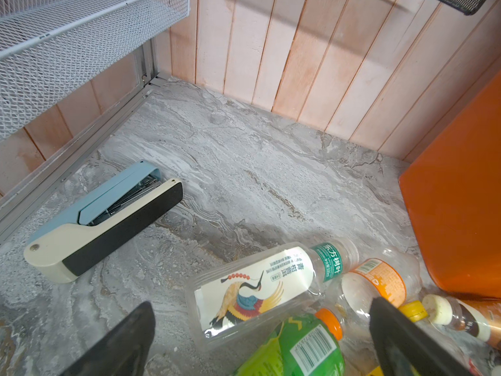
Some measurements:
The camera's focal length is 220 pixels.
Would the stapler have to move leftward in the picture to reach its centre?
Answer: No.
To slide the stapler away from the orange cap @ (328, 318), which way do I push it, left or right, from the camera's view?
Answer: Left.
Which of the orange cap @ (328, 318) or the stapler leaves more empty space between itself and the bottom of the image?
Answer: The stapler.
